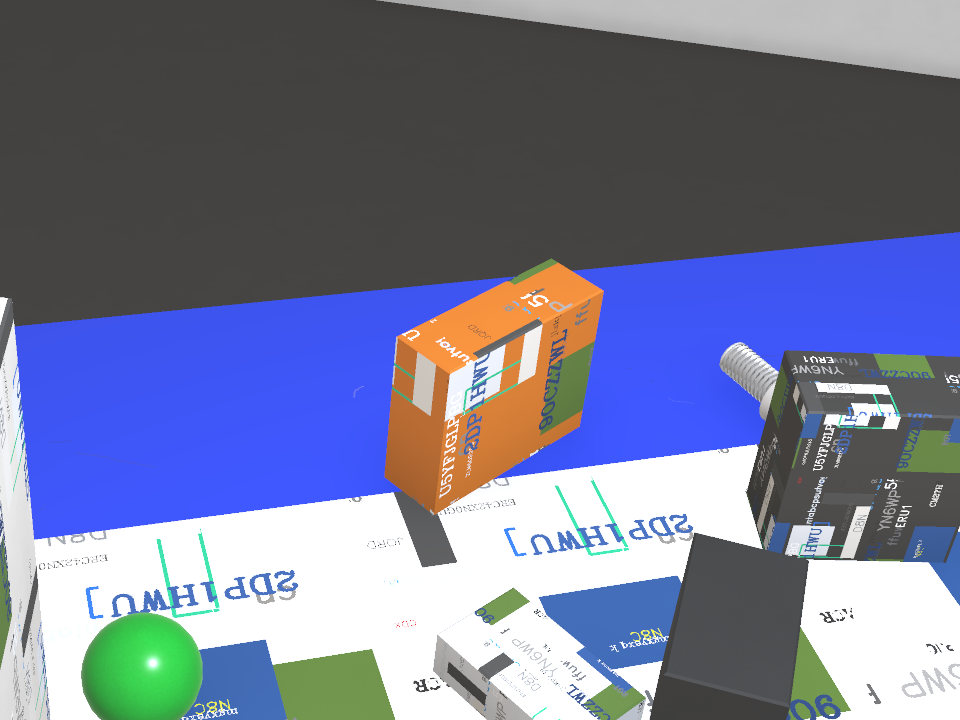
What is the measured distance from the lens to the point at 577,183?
2.507 metres

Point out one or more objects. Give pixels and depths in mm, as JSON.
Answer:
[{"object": "ball", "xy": [142, 669], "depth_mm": 523}]

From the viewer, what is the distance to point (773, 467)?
638 mm

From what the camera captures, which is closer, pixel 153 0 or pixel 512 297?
pixel 512 297

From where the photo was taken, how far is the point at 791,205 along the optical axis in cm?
251.9

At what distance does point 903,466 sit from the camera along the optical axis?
2.029ft

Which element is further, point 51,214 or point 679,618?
point 51,214

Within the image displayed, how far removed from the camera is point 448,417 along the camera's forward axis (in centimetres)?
61.6

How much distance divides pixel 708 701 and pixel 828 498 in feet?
0.495

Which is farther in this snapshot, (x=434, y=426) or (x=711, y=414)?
(x=711, y=414)

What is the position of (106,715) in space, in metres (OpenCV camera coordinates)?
(-0.121, 0.116, 0.528)

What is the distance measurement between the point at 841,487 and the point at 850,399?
0.124ft

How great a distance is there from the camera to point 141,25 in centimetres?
277.8

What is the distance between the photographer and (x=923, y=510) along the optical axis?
63.4 centimetres

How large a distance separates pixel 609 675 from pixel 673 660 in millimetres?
63

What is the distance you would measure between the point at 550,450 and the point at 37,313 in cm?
155.1

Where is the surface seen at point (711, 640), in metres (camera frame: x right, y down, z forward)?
(0.073, 0.088, 0.510)

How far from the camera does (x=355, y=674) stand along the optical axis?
577 millimetres
